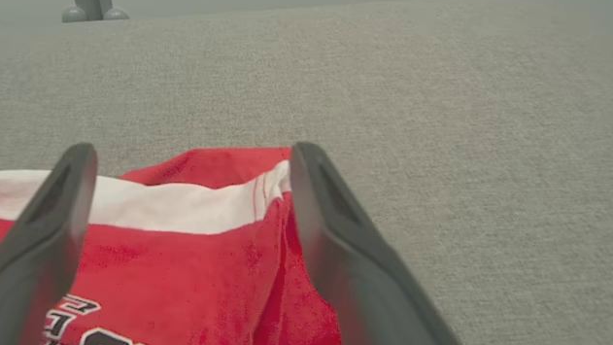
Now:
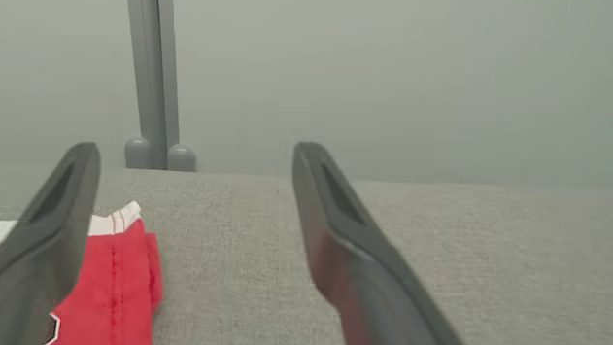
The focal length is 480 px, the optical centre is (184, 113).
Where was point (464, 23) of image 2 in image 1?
out of view
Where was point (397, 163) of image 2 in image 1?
[307, 2]
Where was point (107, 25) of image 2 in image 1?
out of view
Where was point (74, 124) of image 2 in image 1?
out of view
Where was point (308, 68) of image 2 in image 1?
out of view
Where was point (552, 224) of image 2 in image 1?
[401, 17]
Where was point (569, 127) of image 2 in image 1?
out of view
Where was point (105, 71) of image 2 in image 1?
out of view
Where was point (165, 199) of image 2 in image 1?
[96, 34]
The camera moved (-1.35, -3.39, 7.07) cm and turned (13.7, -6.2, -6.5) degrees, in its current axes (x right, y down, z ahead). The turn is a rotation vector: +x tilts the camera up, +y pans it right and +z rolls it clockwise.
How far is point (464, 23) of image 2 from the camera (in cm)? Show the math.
Match in image 1: out of view, so can't triangulate
Depth by eye ≈ 54.0 cm
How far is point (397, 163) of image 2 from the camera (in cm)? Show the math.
Match in image 1: (307, 2)
Lens distortion: small
Corrected for the turn = (307, 2) rotated by (-13.7, 6.2, 6.5) degrees = (366, 134)
Shift in x = 366 - 397 = -31 px
Pixels from centre = 366 - 184 = 182 px
Depth = (focal length · move right - pixels from centre · move ahead) / shift = (480 · (-1.35) - 182 · 7.07) / (-31) = (-648 - 1286.74) / (-31) = -1934.74 / (-31) = 62.4 cm
